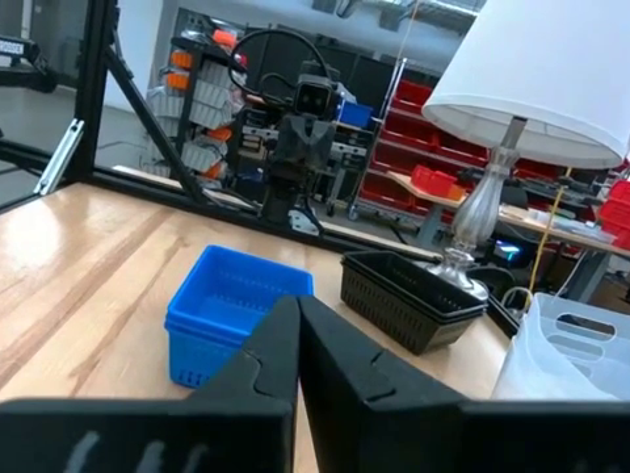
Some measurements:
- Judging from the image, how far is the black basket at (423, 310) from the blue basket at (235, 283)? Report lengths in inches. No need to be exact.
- 8 inches.
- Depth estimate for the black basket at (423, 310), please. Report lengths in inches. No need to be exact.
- 18 inches.
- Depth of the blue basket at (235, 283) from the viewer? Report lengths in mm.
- 448 millimetres.
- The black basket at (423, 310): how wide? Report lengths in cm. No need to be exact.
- 16 centimetres.
